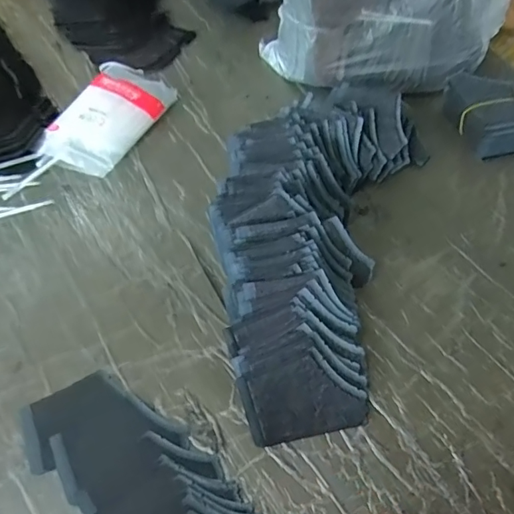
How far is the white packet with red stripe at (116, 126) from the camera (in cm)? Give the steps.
Edges: (144, 76), (63, 167)
Physical span ~ 15.5 cm
Span in the image = sqrt((144 - 63)**2 + (167 - 76)**2) = 122 px
Focal length ~ 460 px
Depth = focal length * physical span / span in the image = 460 * 15.5 / 122 = 58.4 cm
